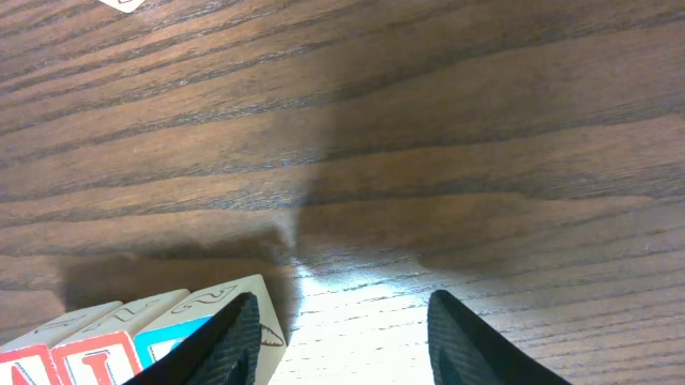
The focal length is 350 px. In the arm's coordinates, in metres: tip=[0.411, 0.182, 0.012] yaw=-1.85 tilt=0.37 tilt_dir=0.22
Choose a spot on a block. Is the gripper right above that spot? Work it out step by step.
Block: at (27, 365)
Going straight down, the gripper lands at: (351, 287)
Gap right in the picture ≈ -0.096 m
Gap up in the picture ≈ -0.020 m
Picture right, in the arm's axes = (cos(yaw), sin(yaw)) = (cos(-1.85), sin(-1.85)) = (-0.276, -0.961)
Picture up, in the arm's axes = (-sin(yaw), cos(yaw)) = (0.961, -0.276)
Move = gap right * picture right + gap up * picture up = -0.096 * (-0.276, -0.961) + (-0.020) * (0.961, -0.276) = (0.007, 0.098) m
Target = tip + move = (0.411, 0.182) + (0.007, 0.098) = (0.418, 0.280) m
Length of the move = sqrt(0.007^2 + 0.098^2) = 0.098 m
Lined up (within 0.02 m)? 0.098 >= 0.02, so no
